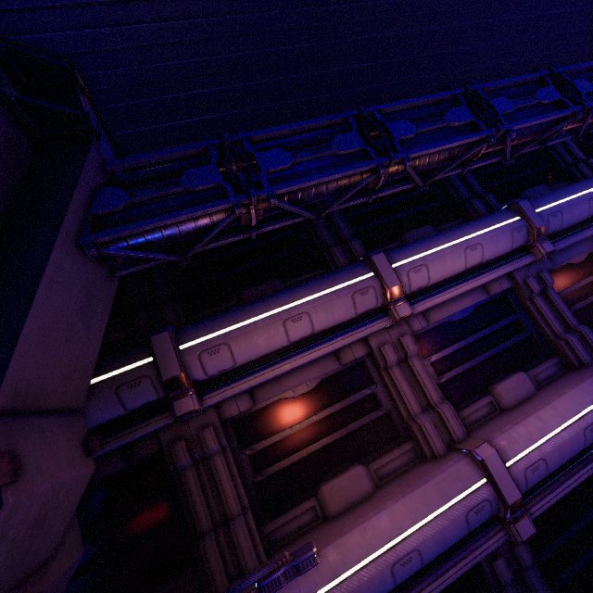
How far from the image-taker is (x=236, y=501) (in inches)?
228

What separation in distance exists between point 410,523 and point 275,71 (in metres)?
8.69

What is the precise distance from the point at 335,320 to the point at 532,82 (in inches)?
398

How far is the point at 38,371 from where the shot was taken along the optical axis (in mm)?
3295

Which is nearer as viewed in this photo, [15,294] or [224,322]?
[15,294]

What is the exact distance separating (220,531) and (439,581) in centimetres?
411

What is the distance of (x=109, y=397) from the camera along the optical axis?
17.6 ft

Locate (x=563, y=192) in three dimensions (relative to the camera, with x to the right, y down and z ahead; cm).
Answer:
(809, -316, 898)

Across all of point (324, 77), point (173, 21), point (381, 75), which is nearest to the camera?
point (173, 21)

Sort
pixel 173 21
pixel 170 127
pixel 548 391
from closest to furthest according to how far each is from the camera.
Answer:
pixel 173 21
pixel 170 127
pixel 548 391

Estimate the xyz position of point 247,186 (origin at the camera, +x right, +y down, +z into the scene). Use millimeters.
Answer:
(-756, -1707, 4609)

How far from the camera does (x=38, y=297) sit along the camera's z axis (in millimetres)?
3191

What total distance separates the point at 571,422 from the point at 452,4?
9.04 meters

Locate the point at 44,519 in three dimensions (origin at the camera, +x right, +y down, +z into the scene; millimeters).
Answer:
(-2741, 2428, 3230)

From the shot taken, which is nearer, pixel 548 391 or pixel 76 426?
pixel 76 426

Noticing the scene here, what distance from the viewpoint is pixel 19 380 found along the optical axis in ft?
9.99

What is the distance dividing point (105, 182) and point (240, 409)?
489cm

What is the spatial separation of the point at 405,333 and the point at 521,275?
4221 millimetres

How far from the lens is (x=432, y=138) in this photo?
5.65 meters

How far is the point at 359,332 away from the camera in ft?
22.3

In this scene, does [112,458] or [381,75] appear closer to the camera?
[112,458]

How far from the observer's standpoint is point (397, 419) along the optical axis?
7.08 metres

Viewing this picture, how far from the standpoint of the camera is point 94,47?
4176mm
